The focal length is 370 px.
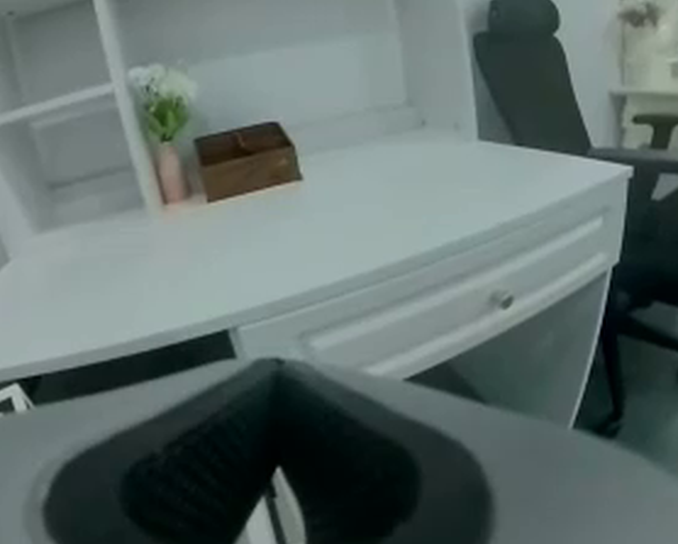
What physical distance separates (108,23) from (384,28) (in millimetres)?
682

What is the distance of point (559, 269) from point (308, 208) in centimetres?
37.3

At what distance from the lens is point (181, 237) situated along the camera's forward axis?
513 mm

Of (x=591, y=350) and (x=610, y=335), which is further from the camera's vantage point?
(x=610, y=335)

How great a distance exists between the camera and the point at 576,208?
46.2cm

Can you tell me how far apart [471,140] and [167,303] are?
0.716 meters

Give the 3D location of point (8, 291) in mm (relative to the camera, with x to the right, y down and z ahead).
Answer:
(-457, 52, 408)

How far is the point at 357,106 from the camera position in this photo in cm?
88.6

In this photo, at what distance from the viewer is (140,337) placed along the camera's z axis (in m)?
0.307

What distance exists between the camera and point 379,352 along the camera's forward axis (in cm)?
41.6

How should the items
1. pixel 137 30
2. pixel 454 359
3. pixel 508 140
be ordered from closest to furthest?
pixel 137 30 < pixel 508 140 < pixel 454 359

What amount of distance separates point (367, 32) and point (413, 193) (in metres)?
0.562

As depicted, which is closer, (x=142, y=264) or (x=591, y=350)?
(x=142, y=264)

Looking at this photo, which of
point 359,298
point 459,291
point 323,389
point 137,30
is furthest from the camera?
point 137,30

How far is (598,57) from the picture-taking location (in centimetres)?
117.8

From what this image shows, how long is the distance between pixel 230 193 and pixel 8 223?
1.384 ft

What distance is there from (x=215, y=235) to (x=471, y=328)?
362 mm

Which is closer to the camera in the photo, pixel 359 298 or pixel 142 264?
pixel 359 298

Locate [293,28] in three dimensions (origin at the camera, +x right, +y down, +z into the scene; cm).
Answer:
(-9.8, -57.4, 74.2)

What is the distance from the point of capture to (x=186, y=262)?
438mm

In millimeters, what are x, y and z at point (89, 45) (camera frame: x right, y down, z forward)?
(-531, -463, 573)

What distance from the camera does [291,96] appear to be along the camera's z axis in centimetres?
81.3

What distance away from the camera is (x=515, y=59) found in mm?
895
